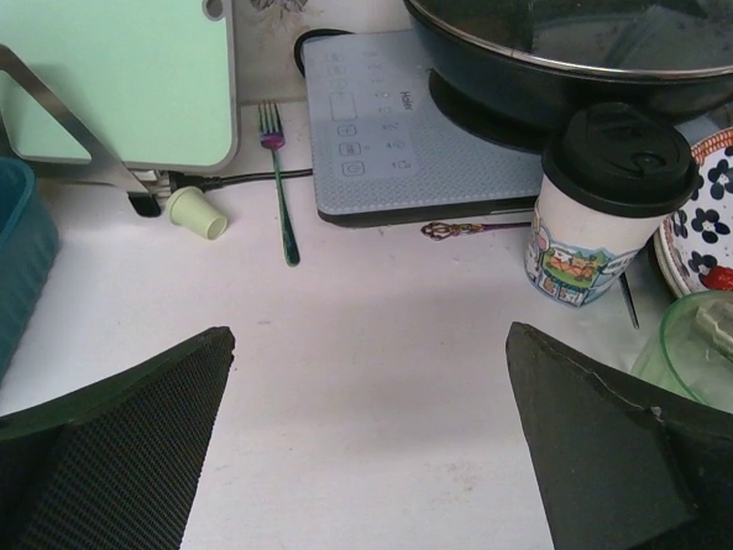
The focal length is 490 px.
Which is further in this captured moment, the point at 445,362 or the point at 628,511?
the point at 445,362

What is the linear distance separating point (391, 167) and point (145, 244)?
214 millimetres

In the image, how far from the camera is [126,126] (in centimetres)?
38.4

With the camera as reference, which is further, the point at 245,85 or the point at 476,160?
the point at 245,85

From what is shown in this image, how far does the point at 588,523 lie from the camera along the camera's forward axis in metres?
0.093

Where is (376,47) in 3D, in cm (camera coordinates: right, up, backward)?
(1.0, 24.0, -51.3)

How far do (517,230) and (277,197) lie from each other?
0.697ft

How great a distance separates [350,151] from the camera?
404mm

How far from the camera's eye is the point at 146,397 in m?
0.097

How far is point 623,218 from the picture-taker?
279mm

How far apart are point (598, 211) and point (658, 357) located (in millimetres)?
90

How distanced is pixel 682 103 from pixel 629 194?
10.1 cm

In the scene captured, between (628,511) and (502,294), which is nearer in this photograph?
(628,511)

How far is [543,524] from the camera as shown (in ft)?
0.875

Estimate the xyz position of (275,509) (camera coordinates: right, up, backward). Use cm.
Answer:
(-5.2, -13.4, -27.4)

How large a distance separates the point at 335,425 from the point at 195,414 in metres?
0.193

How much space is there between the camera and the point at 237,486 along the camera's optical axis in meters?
0.282

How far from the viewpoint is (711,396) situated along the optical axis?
278 millimetres

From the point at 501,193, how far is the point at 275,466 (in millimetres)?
250

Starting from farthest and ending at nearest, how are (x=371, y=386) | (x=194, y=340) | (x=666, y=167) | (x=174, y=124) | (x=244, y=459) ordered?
(x=174, y=124), (x=371, y=386), (x=244, y=459), (x=666, y=167), (x=194, y=340)

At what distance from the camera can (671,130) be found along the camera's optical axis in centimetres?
29.0

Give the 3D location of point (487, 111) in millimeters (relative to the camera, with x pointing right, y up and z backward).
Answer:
(96, 129, -383)

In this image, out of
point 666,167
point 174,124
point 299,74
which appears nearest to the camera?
point 666,167
